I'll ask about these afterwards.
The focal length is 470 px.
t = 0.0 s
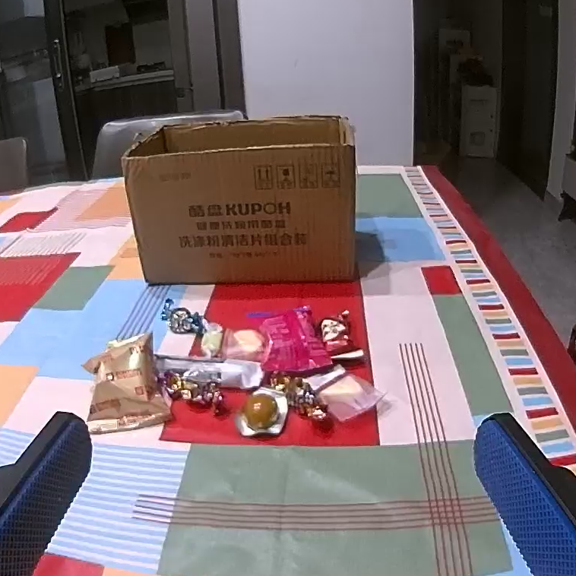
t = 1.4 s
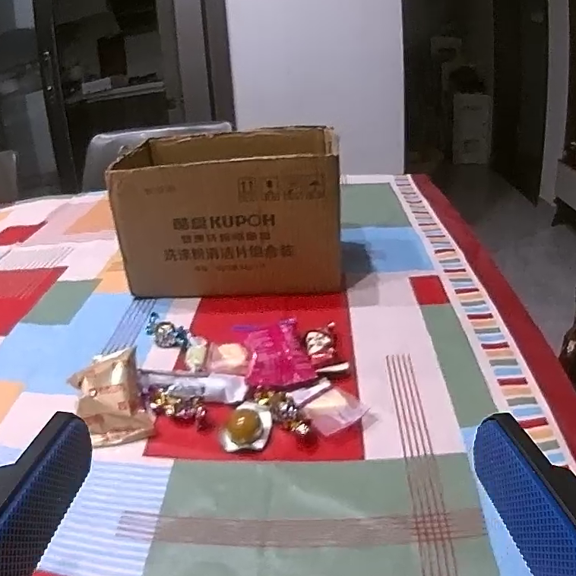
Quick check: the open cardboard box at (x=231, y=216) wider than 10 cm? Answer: Yep.
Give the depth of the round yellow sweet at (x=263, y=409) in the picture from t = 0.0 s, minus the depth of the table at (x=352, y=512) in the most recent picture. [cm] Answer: 6.4
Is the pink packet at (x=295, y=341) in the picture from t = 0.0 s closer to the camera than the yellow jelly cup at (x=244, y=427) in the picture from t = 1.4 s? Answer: Nope.
